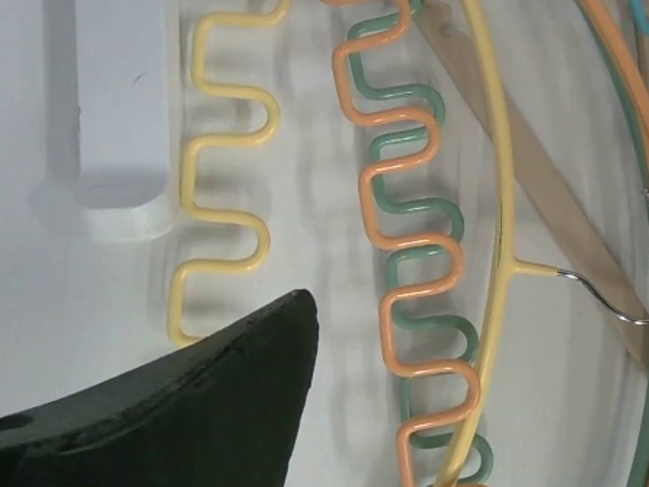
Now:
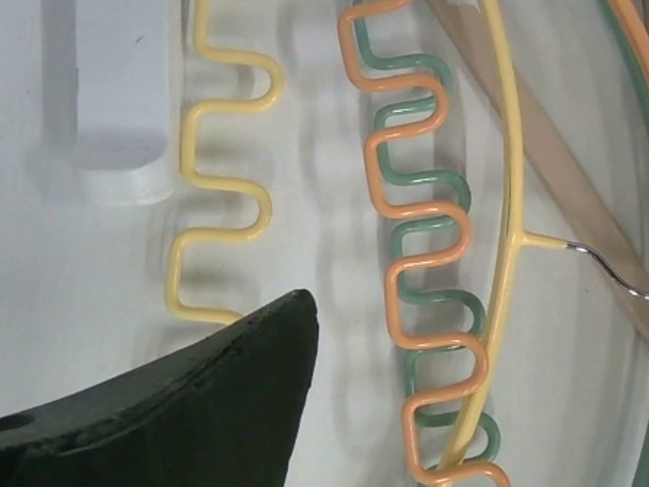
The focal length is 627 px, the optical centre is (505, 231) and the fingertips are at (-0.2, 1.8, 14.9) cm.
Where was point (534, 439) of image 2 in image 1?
[526, 460]
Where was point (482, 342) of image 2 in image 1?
[474, 368]
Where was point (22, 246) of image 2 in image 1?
[29, 280]
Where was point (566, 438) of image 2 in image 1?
[557, 459]
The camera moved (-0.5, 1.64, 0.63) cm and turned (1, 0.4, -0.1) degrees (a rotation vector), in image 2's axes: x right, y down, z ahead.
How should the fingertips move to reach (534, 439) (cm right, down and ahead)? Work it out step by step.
In image 1: (526, 460)
Lens distortion: small
Corrected for the turn = (526, 460) rotated by (-1, -0.4, 0.1) degrees = (521, 472)
Parallax in y = 472 − 439 = 33 px
Pixels from centre = 472 − 231 = 241 px
Depth = (focal length × move down − pixels from centre × move ahead) / parallax = (627 × 1.64 − 241 × 0.63) / 33 = (1028.28 − 151.83) / 33 = 876.45 / 33 = 26.6 cm
Right of the camera = (x − centre x) × depth / focal length = (534 − 505) × 26.6 / 627 = 1.2 cm
Down from the camera = (y − centre y) × depth / focal length = (439 − 231) × 26.6 / 627 = 8.8 cm
From the fingertips = (right, down, depth) − fingertips = (1.2, 8.8, 26.6) − (-0.2, 1.8, 14.9) = (1.4, 7.0, 11.7) cm
Between the fingers? no
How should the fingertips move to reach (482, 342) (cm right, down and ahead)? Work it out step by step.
In image 1: (474, 368)
Lens distortion: small
Corrected for the turn = (474, 368) rotated by (-1, -0.4, 0.1) degrees = (469, 380)
Parallax in y = 380 − 342 = 38 px
Pixels from centre = 380 − 231 = 149 px
Depth = (focal length × move down − pixels from centre × move ahead) / parallax = (627 × 1.64 − 149 × 0.63) / 38 = (1028.28 − 93.87) / 38 = 934.41 / 38 = 24.6 cm
Right of the camera = (x − centre x) × depth / focal length = (482 − 505) × 24.6 / 627 = -0.9 cm
Down from the camera = (y − centre y) × depth / focal length = (342 − 231) × 24.6 / 627 = 4.4 cm
From the fingertips = (right, down, depth) − fingertips = (-0.9, 4.4, 24.6) − (-0.2, 1.8, 14.9) = (-0.7, 2.6, 9.7) cm
Between the fingers? no
